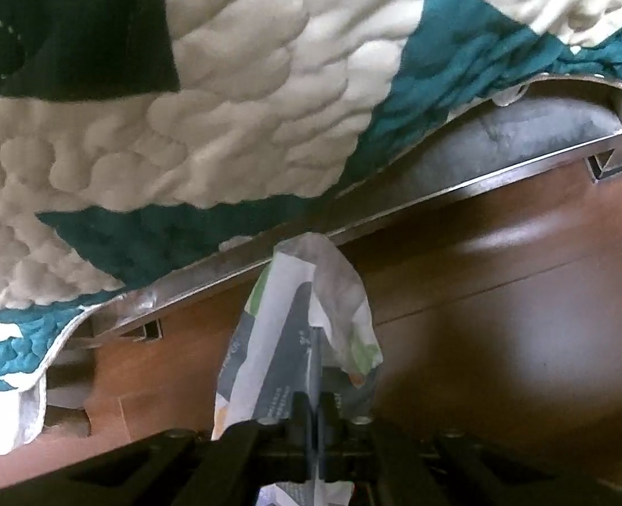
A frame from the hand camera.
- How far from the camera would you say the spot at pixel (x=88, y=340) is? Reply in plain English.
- Seen from the camera, the spot at pixel (x=88, y=340) lies at a depth of 414mm.
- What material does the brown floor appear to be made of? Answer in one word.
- Wood
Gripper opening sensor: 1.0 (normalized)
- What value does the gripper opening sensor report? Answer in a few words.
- 1.0 (normalized)
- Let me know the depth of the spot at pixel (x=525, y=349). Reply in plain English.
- The depth of the spot at pixel (x=525, y=349) is 325mm.
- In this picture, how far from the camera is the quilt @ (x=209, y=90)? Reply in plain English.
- In camera coordinates, the quilt @ (x=209, y=90) has a depth of 92mm.
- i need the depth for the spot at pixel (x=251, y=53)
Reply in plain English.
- In camera coordinates, the spot at pixel (x=251, y=53) has a depth of 85mm.
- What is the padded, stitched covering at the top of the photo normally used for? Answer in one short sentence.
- It is normally used to cover a bed and keep people warm.
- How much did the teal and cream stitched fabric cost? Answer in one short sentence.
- The photo can't show how much it cost.
